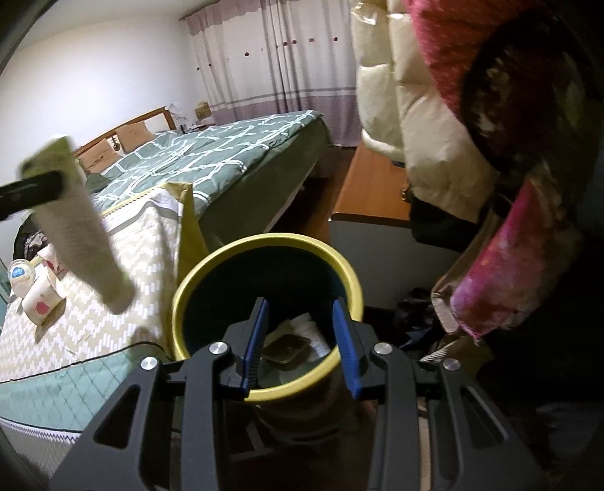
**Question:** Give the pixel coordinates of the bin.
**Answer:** [264, 242]

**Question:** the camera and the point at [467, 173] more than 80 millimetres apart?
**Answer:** Yep.

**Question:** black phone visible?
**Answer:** Nope.

